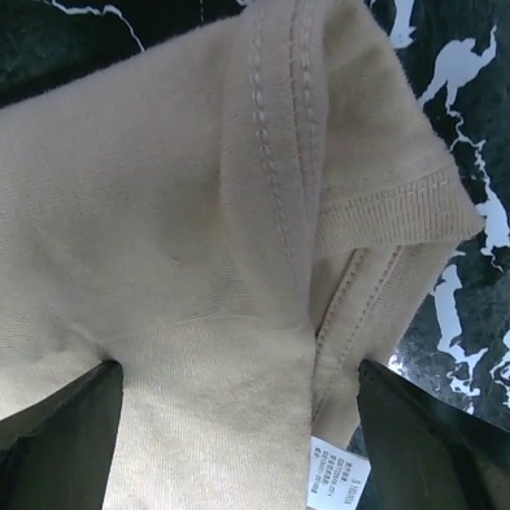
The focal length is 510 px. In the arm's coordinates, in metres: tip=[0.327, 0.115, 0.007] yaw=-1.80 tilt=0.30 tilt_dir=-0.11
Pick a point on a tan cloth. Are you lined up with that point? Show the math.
Tan cloth: pixel (82, 239)
Where the gripper would land: (236, 374)
Error right in the picture ≈ -0.037 m
Error up in the picture ≈ 0.045 m
Picture right, in the arm's axes = (cos(yaw), sin(yaw)) = (cos(-1.80), sin(-1.80)) = (-0.227, -0.974)
Picture up, in the arm's axes = (-sin(yaw), cos(yaw)) = (0.974, -0.227)
Move = error right × picture right + error up × picture up = -0.037 × (-0.227, -0.974) + 0.045 × (0.974, -0.227) = (0.052, 0.026) m
New position = tip + move = (0.327, 0.115) + (0.052, 0.026) = (0.379, 0.141) m
Length of the move = √(0.052² + 0.026²) = 0.058 m
Lined up (within 0.02 m)? 0.058 ≥ 0.02, so no
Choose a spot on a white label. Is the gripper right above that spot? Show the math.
White label: pixel (339, 478)
Where the gripper would land: (236, 374)
Error right in the picture ≈ 0.035 m
Error up in the picture ≈ -0.048 m
Picture right, in the arm's axes = (cos(yaw), sin(yaw)) = (cos(-1.80), sin(-1.80)) = (-0.227, -0.974)
Picture up, in the arm's axes = (-sin(yaw), cos(yaw)) = (0.974, -0.227)
Move = error right × picture right + error up × picture up = 0.035 × (-0.227, -0.974) + (-0.048) × (0.974, -0.227) = (-0.055, -0.023) m
New position = tip + move = (0.327, 0.115) + (-0.055, -0.023) = (0.272, 0.092) m
Length of the move = √((-0.055)² + (-0.023)²) = 0.060 m
Lined up (within 0.02 m)? 0.060 ≥ 0.02, so no
